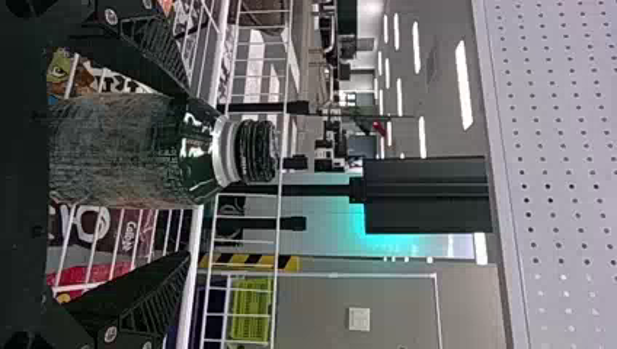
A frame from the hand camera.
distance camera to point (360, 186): 1.3 m.
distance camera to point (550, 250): 0.3 m.
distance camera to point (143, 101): 0.2 m.
